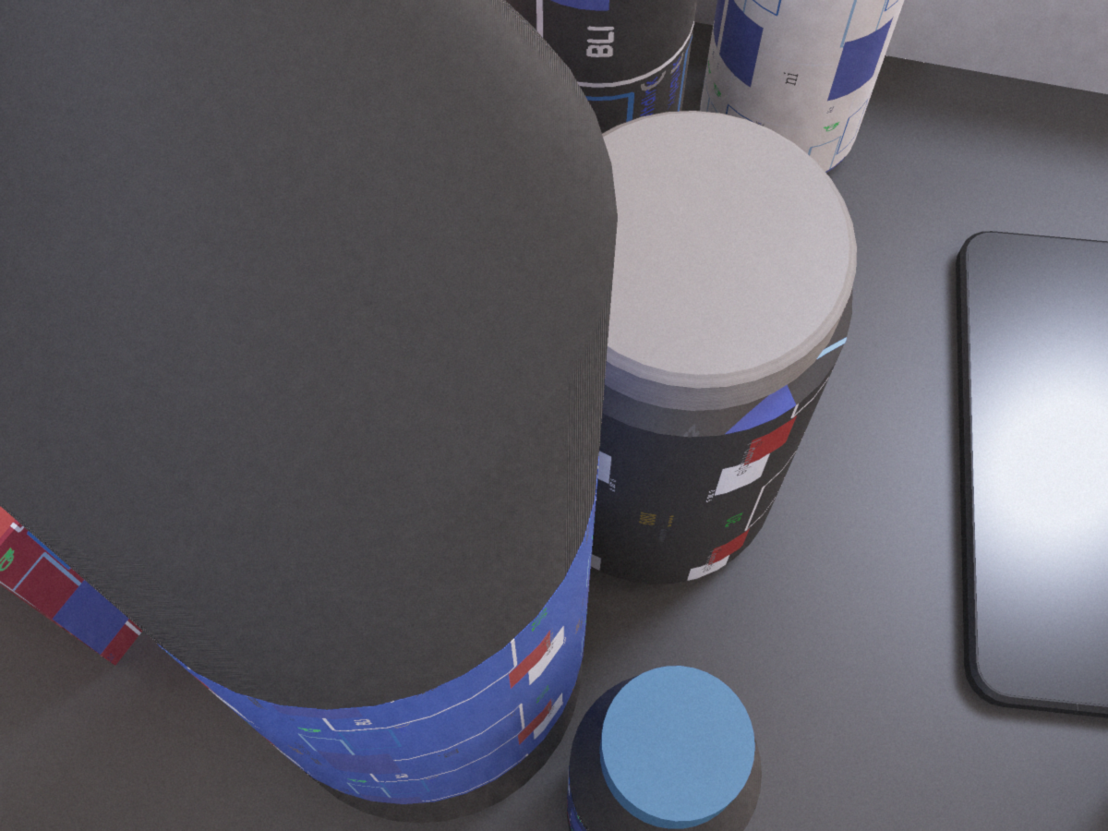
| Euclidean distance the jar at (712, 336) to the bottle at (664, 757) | 3.3 inches |
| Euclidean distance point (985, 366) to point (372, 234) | 12.3 inches |
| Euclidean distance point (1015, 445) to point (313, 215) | 12.4 inches |
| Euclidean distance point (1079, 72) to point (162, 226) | 15.9 inches |
